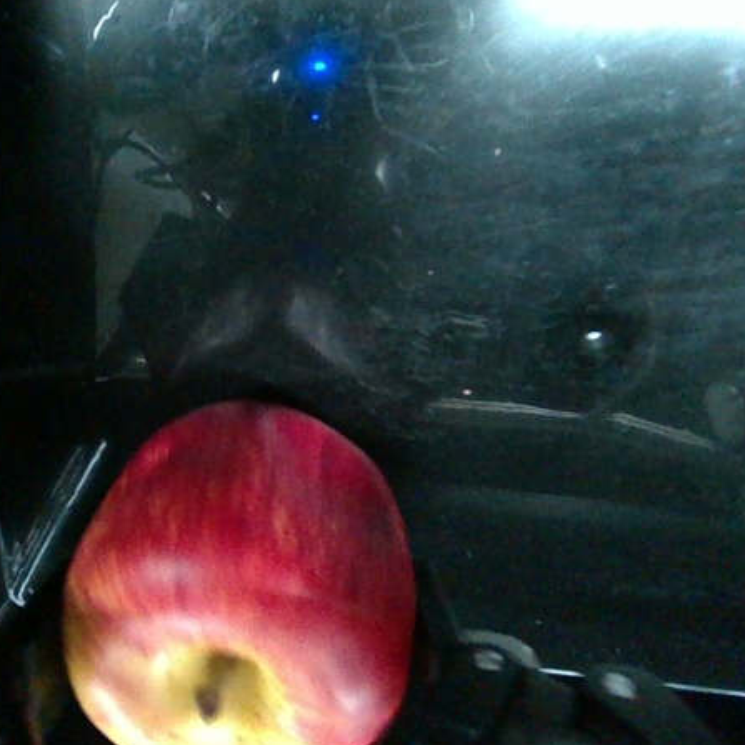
The apple: nearer than 10cm to the end effector's fingertips?
A: No
B: Yes

B: Yes

